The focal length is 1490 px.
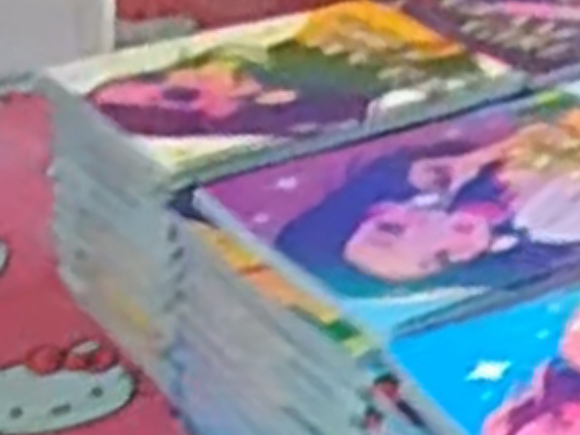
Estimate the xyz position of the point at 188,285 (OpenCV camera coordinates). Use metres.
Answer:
(-0.044, 0.030, 0.660)

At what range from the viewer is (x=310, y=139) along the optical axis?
689mm

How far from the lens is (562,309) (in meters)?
0.533

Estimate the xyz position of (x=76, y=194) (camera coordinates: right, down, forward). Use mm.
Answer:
(-108, -12, 773)

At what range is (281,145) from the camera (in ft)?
2.236

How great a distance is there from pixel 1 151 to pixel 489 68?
14.33 inches

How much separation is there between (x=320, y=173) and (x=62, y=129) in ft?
0.552

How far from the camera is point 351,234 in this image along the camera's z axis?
1.962 ft

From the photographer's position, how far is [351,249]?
0.587 m

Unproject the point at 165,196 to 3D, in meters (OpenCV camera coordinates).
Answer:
(-0.054, -0.009, 0.657)

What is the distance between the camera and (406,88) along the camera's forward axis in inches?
28.98

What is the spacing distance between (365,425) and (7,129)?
54.1cm

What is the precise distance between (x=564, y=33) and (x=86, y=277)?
0.288m

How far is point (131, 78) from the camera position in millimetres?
747

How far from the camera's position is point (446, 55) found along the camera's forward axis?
77.7cm

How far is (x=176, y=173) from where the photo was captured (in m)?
0.657
